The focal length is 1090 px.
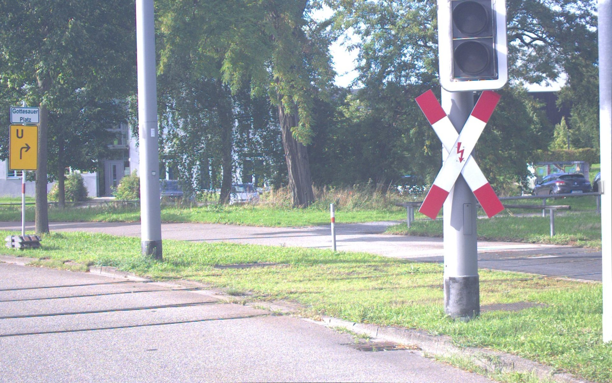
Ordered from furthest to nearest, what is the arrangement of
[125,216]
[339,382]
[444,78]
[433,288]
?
[444,78]
[125,216]
[433,288]
[339,382]

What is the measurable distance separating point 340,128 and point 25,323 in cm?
2941

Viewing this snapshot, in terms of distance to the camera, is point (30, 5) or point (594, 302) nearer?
point (594, 302)

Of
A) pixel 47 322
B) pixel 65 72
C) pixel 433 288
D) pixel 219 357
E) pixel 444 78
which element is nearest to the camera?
pixel 219 357

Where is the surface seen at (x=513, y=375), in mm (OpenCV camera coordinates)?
(1544, 1375, 8052)

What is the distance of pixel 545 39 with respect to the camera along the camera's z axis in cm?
4024

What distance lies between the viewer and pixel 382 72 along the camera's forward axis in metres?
38.1

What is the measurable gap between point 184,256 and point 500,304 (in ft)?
26.4

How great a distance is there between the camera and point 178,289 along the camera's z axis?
15.1 metres

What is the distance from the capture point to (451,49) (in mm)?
36891

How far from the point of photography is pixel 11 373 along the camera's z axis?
8693mm

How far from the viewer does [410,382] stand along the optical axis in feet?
26.6

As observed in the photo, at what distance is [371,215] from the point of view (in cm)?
3030

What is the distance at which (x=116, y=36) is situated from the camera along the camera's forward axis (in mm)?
22679

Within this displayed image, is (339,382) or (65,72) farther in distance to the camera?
(65,72)

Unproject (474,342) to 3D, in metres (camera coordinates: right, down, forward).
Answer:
(1.45, 1.31, 9.31)

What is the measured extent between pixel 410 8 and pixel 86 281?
25805 millimetres

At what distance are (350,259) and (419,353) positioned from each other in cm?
898

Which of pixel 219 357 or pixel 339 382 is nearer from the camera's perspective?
pixel 339 382

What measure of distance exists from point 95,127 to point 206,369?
29.8 metres

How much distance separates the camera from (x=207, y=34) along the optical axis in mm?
26300

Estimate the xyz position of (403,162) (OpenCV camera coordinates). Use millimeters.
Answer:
(3956, -971, 43450)

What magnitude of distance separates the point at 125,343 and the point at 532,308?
4553 mm
